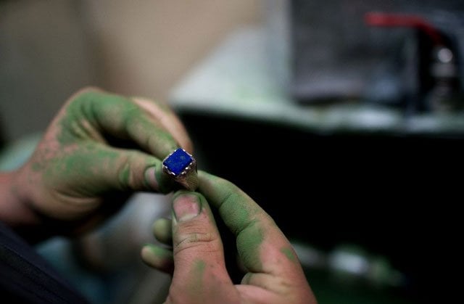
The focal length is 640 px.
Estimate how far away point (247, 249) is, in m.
0.31
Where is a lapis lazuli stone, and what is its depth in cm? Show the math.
Location: (177, 161)
Edges: (167, 167), (188, 154)
Span in pixels = sqrt((188 - 167)^2 + (167 - 154)^2) = 25 px
Actual span ≈ 1.2 cm
Depth = focal length * actual span / span in pixels = 640 * 1.2 / 25 = 30.7 cm
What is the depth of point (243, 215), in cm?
31.8
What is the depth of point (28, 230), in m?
0.42
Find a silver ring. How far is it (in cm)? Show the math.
Location: (182, 168)
Edges: (170, 153), (196, 189)
Span in pixels = sqrt((196 - 170)^2 + (189 - 153)^2) = 44 px
Actual span ≈ 2.1 cm
Depth = focal length * actual span / span in pixels = 640 * 2.1 / 44 = 30.5 cm
